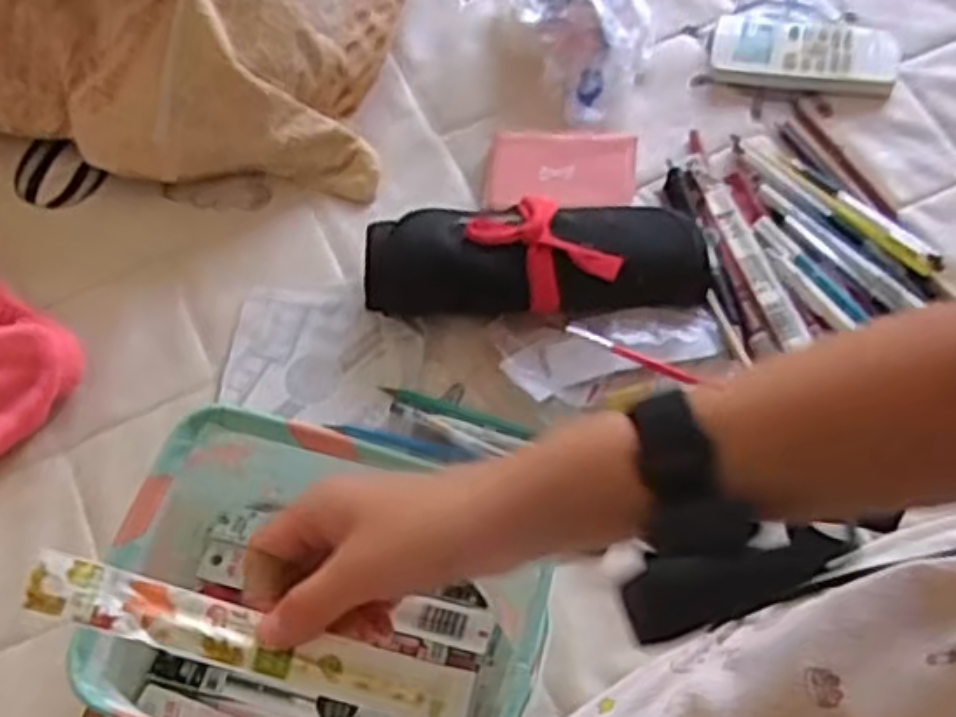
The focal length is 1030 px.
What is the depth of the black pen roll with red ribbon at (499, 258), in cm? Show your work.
Opposite edges: (364, 264), (709, 256)
Physical size ≈ 21.8 cm
Apparent size = √((709 - 364)² + (264 - 256)²) = 345 px
Depth = focal length · physical size / apparent size = 1030 · 21.8 / 345 = 65.1 cm
